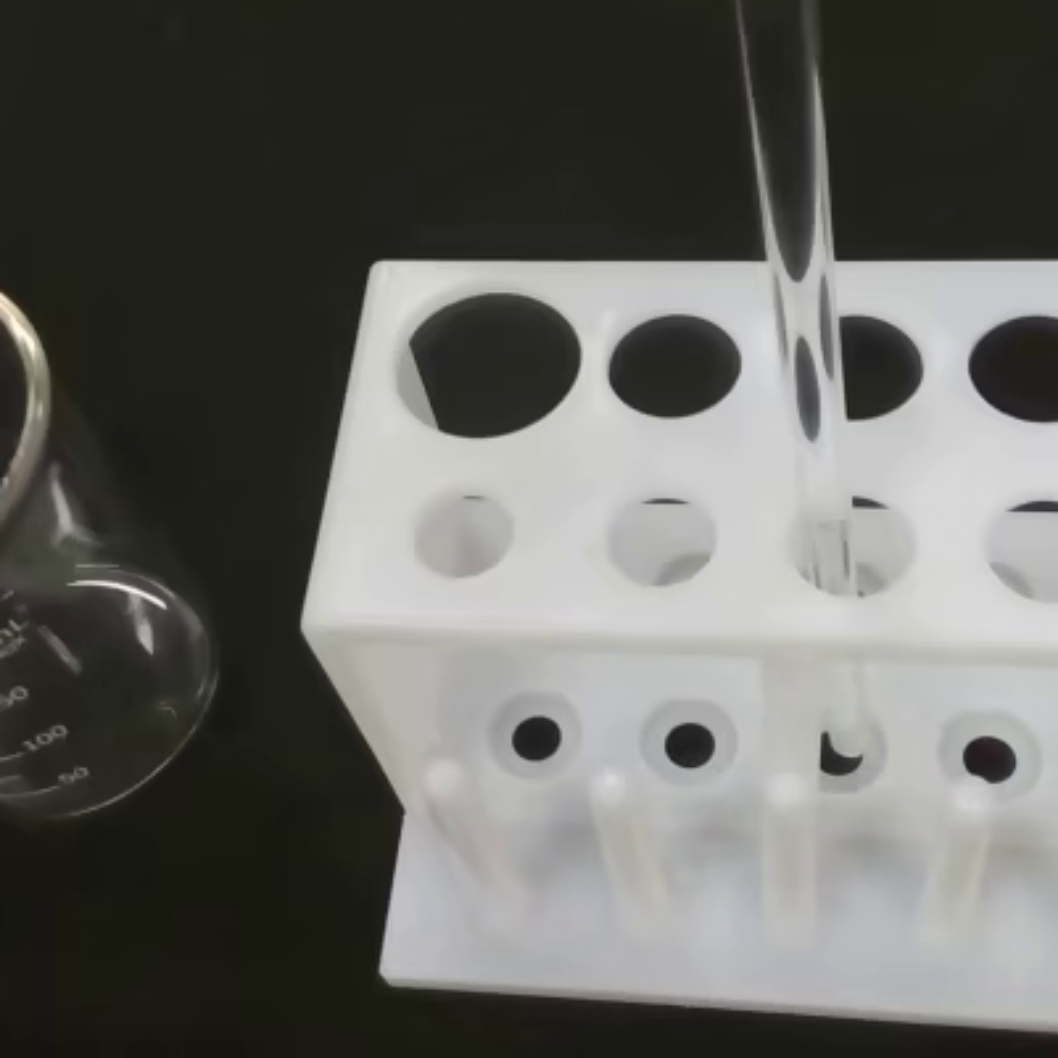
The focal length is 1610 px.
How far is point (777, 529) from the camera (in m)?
0.24
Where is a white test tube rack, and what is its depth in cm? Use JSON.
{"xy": [631, 623], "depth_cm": 23.7}
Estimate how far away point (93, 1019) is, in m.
0.31
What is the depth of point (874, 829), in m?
0.30
